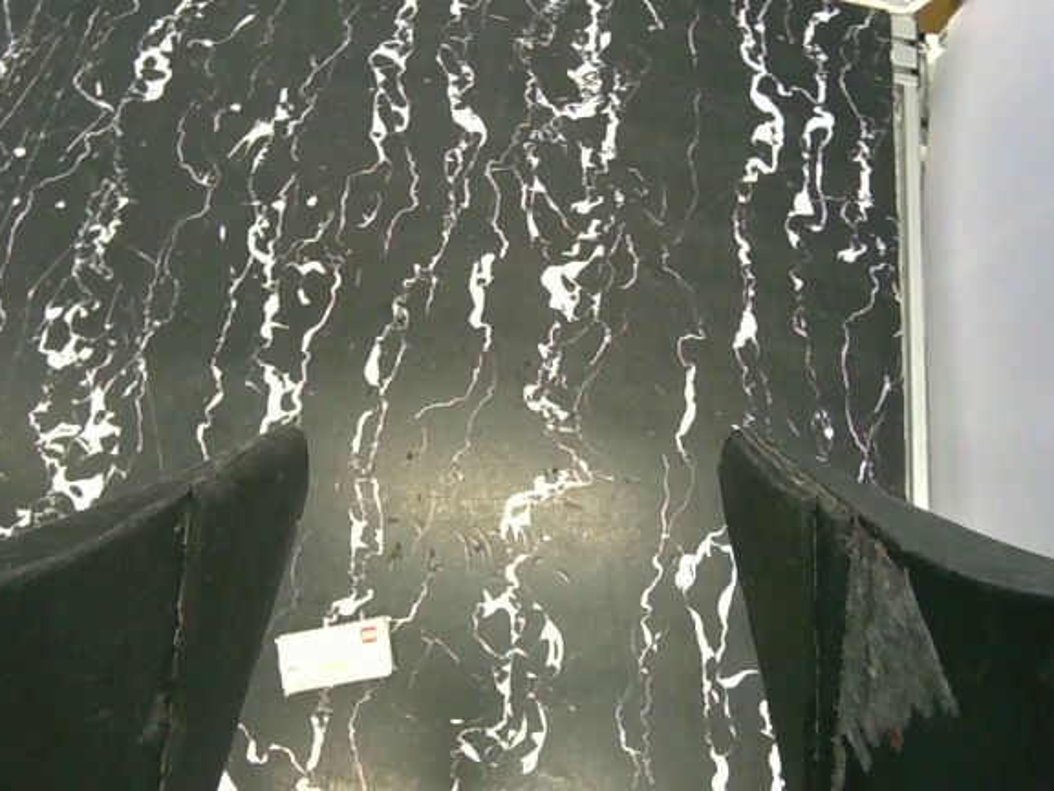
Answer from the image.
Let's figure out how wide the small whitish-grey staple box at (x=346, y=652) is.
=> 2.9 cm
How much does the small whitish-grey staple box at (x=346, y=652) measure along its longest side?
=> 5.7 cm
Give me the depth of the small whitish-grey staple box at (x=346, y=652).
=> 37.4 cm
